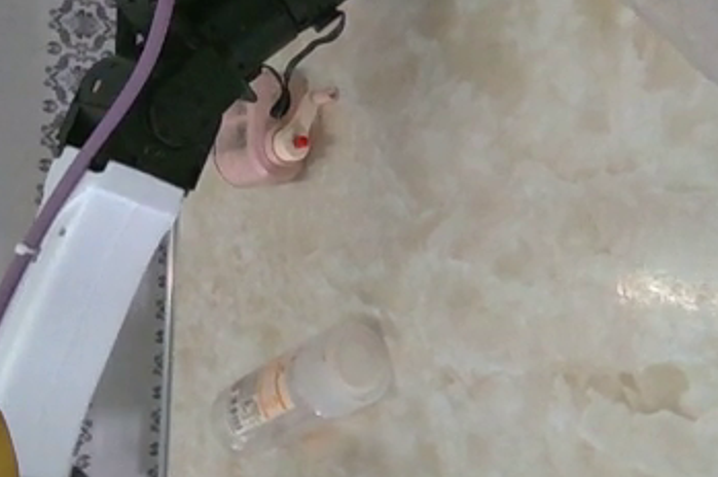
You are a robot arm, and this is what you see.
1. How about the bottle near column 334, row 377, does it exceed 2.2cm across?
Yes
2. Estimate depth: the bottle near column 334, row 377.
Around 53.1cm
